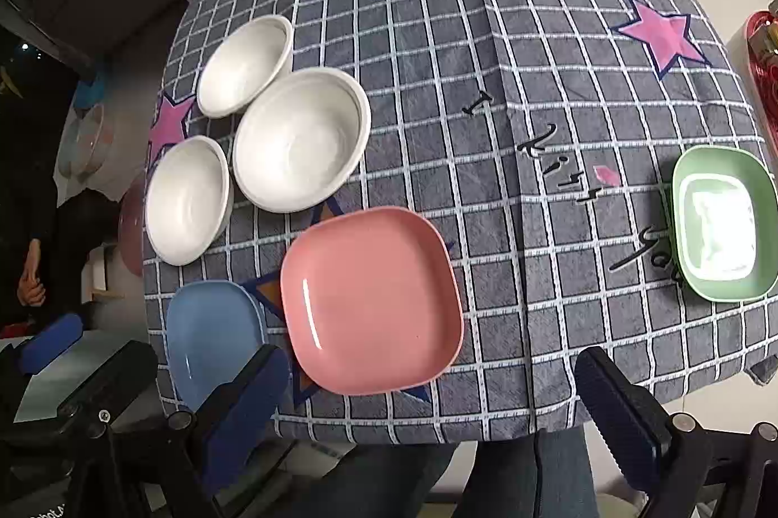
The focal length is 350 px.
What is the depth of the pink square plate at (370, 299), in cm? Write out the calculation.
Actual size ≈ 15.1 cm
Opposite edges: (353, 212), (389, 392)
Size in pixels = sqrt((389 - 353)^2 + (392 - 212)^2) = 184 px
Depth = focal length * actual size / size in pixels = 350 * 15.1 / 184 = 28.7 cm
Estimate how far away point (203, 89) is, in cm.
29.1
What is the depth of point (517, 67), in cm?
28.4
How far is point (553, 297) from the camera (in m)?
0.262
